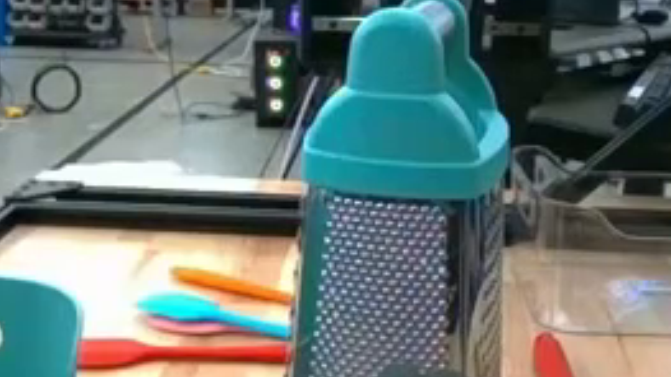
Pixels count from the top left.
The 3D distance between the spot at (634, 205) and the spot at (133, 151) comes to 280 centimetres.
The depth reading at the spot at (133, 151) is 332 centimetres.
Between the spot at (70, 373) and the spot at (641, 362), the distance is 38 centimetres.
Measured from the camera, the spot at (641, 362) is 56 centimetres away.
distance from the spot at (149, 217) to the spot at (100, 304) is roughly 15 centimetres
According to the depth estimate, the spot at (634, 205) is 73 centimetres from the camera.
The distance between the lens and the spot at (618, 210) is 71 centimetres.
